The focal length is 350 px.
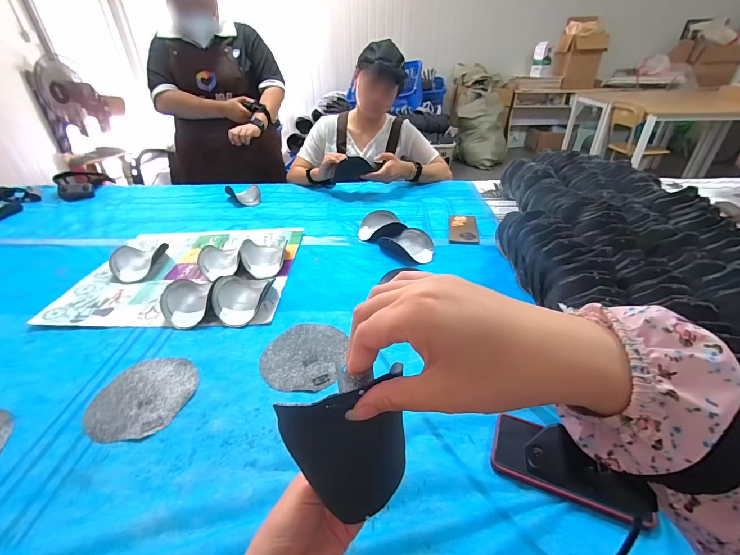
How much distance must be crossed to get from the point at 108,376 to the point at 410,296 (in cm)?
60.8

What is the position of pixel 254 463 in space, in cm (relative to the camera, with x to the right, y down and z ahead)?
(-14.5, 23.3, 43.6)

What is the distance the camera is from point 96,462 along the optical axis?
445 mm

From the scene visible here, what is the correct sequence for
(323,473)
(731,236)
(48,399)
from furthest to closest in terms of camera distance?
(731,236), (48,399), (323,473)

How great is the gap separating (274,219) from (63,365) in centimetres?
61.0

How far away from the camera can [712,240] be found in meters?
0.62

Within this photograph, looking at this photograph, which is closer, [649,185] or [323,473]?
[323,473]

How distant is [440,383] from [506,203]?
103.0 cm

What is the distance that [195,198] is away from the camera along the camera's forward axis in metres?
1.21

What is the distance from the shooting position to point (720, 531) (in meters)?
0.17

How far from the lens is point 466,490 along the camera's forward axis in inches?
15.94

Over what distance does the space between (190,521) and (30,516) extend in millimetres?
191

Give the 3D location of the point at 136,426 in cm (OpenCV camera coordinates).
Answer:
(-32.3, 20.7, 48.1)

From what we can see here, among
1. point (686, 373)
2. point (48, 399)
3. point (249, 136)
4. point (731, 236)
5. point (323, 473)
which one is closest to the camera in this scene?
point (686, 373)

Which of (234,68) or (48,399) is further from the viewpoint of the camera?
(234,68)

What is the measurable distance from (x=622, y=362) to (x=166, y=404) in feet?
1.85

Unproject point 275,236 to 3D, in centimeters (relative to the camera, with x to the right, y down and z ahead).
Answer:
(-25.5, -11.1, 93.3)

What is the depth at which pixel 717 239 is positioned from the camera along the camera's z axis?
0.62 m

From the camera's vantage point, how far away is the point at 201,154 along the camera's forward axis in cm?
144.0

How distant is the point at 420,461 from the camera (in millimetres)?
425

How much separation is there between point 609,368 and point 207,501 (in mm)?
432

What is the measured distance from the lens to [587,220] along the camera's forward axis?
68.4cm
